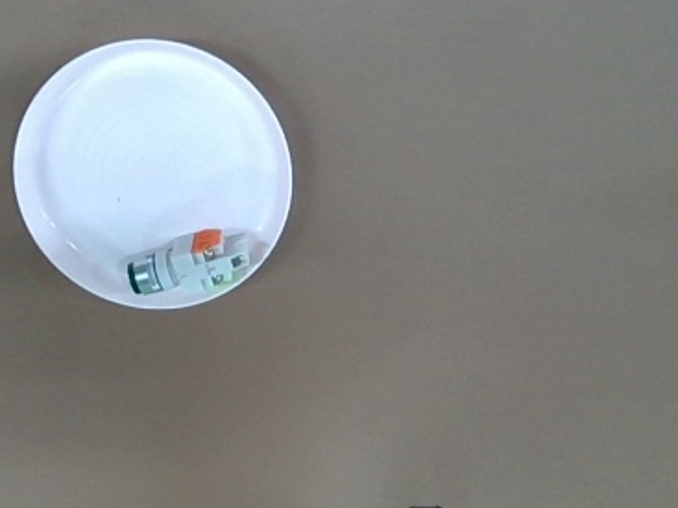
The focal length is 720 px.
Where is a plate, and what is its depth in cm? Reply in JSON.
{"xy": [148, 145], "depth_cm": 47.4}
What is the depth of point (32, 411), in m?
0.564
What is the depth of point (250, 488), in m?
0.589
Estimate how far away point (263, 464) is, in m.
0.580
